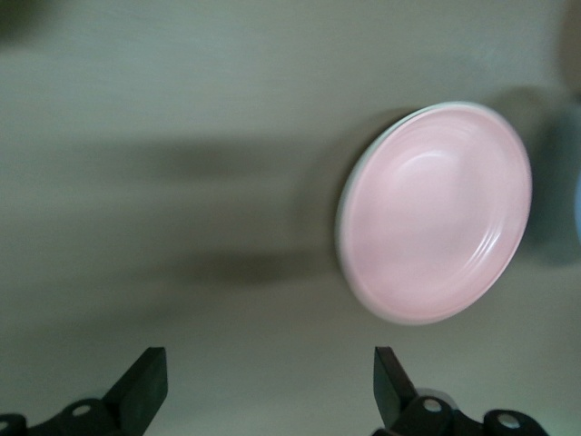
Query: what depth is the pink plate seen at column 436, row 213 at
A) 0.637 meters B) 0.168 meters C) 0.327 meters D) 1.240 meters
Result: C
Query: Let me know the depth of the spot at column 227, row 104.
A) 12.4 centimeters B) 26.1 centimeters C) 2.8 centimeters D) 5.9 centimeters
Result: B
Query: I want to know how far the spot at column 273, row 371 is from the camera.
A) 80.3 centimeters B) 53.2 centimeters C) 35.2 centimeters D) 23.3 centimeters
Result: C
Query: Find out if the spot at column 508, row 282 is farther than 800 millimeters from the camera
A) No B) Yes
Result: A
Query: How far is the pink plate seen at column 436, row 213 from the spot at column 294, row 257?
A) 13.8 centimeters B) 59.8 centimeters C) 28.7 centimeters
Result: A
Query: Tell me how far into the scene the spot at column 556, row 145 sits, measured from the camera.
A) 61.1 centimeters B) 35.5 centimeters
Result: B
